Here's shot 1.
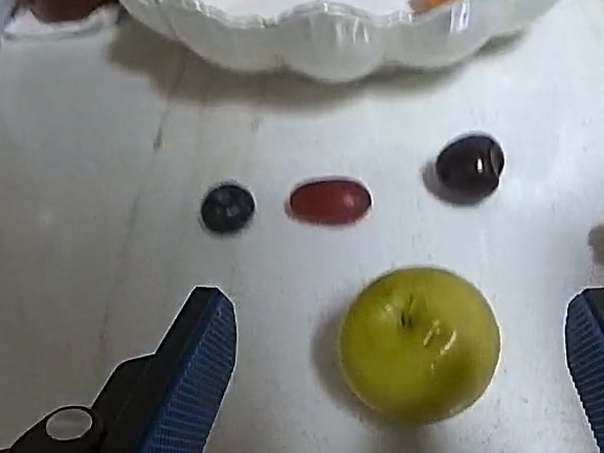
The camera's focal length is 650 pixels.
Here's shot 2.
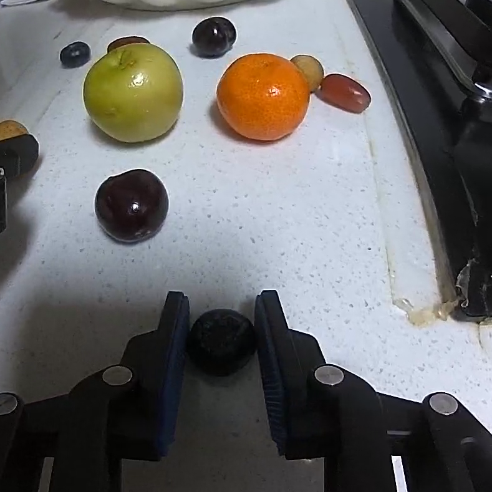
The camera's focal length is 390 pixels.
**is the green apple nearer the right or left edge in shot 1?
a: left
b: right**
b

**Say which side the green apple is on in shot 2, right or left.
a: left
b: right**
a

